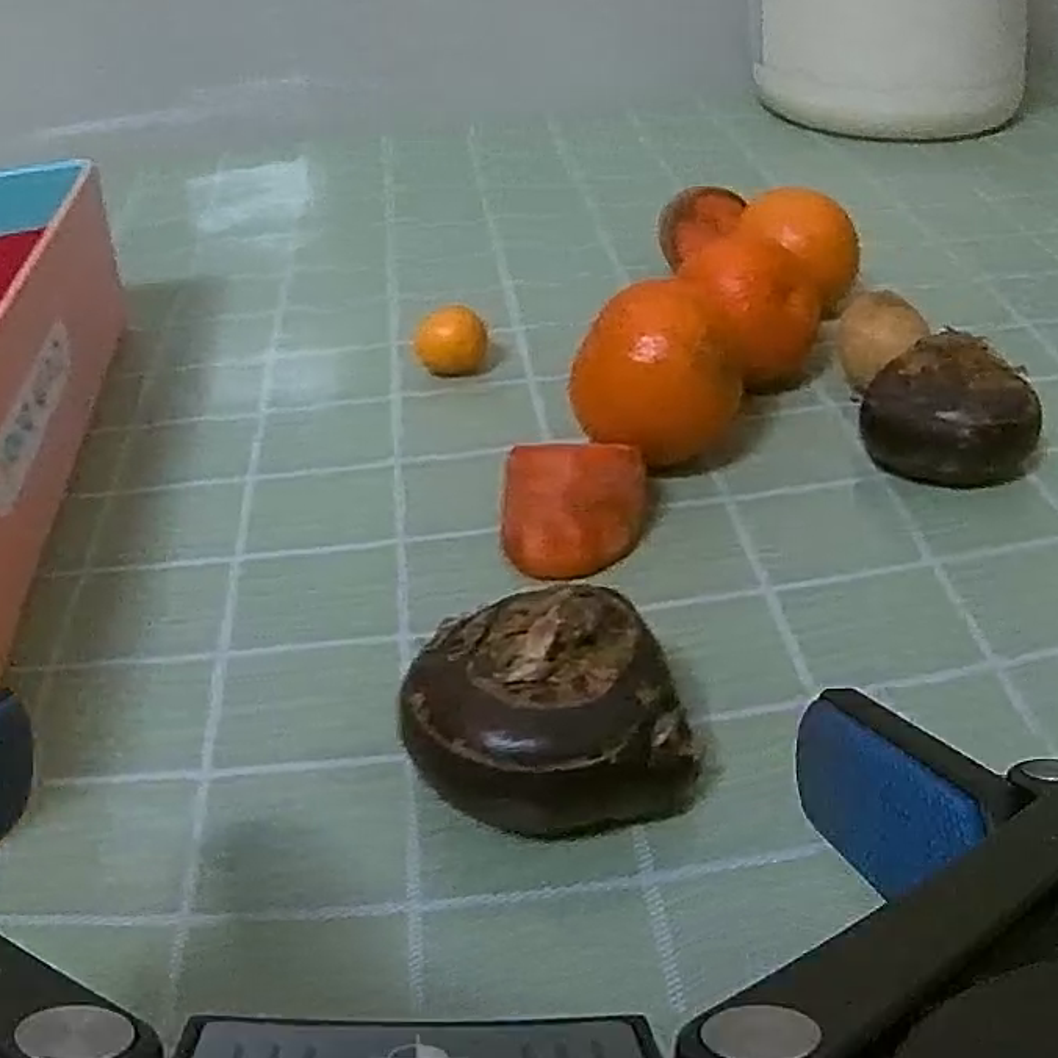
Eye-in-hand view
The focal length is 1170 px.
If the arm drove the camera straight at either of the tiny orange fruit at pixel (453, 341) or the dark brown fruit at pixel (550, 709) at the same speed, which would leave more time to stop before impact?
the tiny orange fruit
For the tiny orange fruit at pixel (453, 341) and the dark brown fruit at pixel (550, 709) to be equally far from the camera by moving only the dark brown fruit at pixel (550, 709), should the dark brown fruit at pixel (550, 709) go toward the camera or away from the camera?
away from the camera
